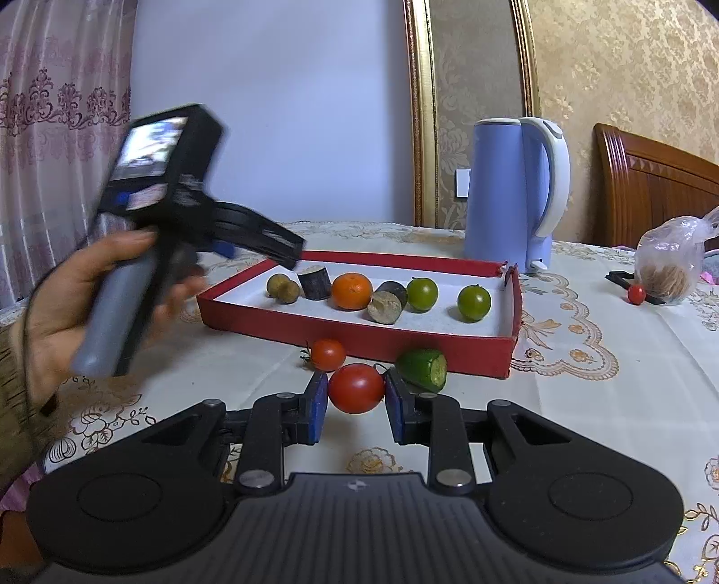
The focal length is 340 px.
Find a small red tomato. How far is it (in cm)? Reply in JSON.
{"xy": [355, 390], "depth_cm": 12.9}
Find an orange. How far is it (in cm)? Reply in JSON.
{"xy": [350, 289], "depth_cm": 35.2}
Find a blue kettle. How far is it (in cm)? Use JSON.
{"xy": [520, 159], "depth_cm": 40.7}
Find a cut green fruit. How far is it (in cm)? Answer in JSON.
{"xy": [423, 368], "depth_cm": 22.1}
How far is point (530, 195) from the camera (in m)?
0.416
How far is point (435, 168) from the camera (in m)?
0.945
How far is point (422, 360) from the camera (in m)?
0.226
